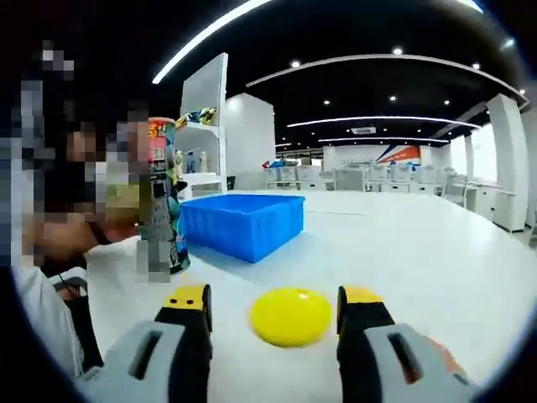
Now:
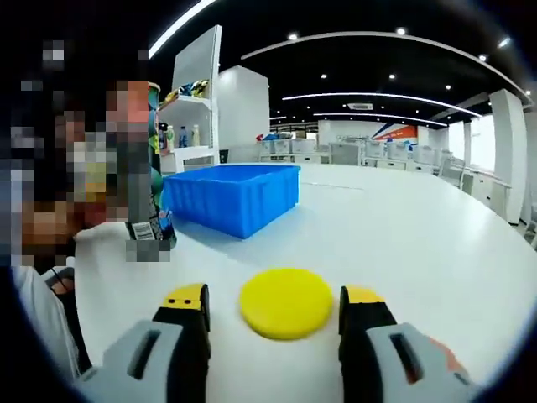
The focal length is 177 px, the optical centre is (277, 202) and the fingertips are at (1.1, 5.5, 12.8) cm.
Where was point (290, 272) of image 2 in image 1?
[296, 291]
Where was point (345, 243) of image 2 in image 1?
[347, 266]
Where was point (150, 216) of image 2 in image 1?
[168, 239]
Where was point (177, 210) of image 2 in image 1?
[190, 235]
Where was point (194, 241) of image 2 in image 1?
[207, 263]
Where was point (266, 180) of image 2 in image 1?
[273, 210]
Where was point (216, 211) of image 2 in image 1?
[226, 238]
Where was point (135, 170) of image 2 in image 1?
[151, 196]
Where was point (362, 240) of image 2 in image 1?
[363, 263]
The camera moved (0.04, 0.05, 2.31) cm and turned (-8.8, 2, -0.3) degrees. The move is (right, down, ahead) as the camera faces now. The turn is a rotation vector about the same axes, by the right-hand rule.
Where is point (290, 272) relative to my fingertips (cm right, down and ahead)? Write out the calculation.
Match in image 1: (296, 291)
Lens distortion: too large to triangulate
Depth by eye ≈ 14.7 cm
Right of the camera ≈ 1.1 cm
Down from the camera ≈ 6.2 cm
From the fingertips = (right, down, depth) - fingertips = (1.1, 6.2, 14.7) - (1.1, 5.5, 12.8) = (0.0, 0.7, 1.9) cm
Between the fingers? no
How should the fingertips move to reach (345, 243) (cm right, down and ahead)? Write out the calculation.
Match in image 1: (347, 266)
Lens distortion: small
Without the rotation = (347, 266) rotated by (8.8, -2, 0.3) degrees = (337, 236)
Shift in x = 337 - 345 = -8 px, too small to triangulate
Depth by eye ≈ 19.7 cm
Right of the camera ≈ 8.1 cm
Down from the camera ≈ 5.0 cm
From the fingertips = (right, down, depth) - fingertips = (8.1, 5.0, 19.7) - (1.1, 5.5, 12.8) = (7.0, -0.5, 6.9) cm
Between the fingers? no
